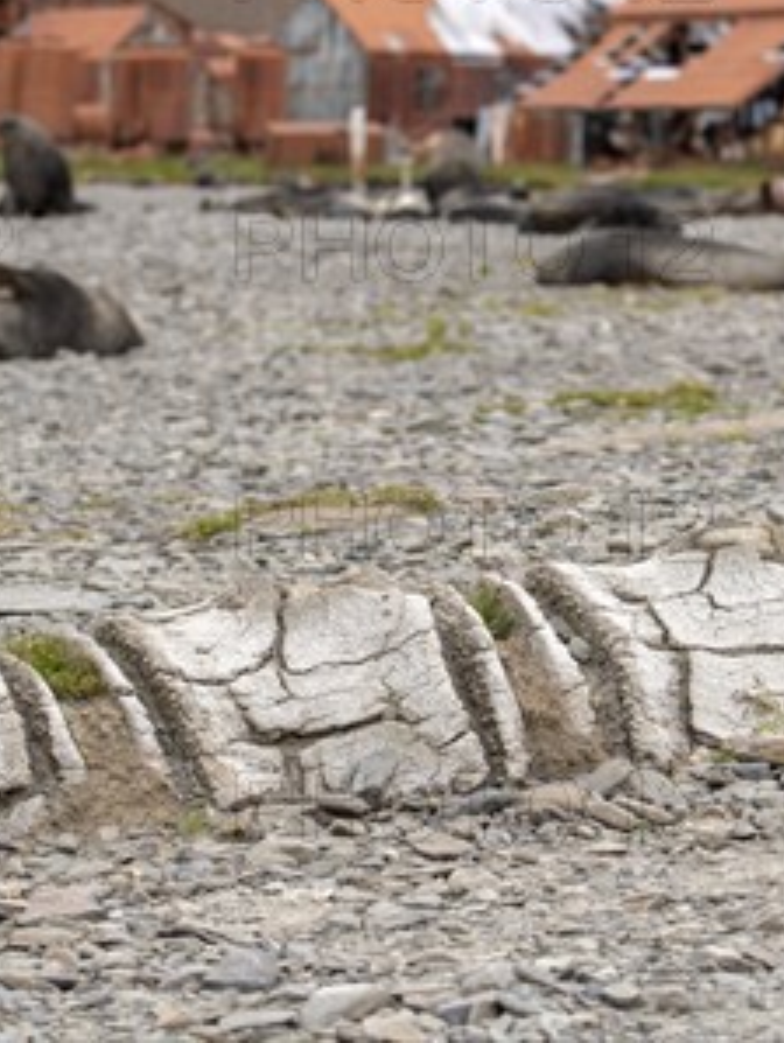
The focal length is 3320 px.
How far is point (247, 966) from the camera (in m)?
5.812
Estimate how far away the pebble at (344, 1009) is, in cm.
555.9
